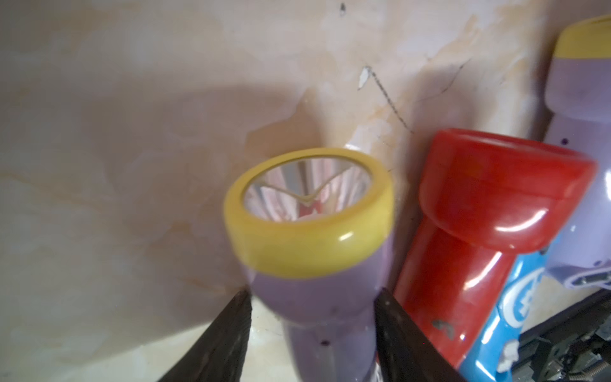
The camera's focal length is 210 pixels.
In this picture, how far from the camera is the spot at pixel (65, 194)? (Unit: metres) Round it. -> About 0.06 m.
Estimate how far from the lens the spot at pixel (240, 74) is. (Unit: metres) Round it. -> About 0.07 m.
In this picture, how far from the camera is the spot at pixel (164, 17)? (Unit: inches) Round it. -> About 2 in.
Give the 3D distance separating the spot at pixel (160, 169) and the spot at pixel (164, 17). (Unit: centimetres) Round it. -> About 4 cm.
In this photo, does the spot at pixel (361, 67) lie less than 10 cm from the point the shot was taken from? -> Yes.
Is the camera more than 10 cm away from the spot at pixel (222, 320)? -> No.
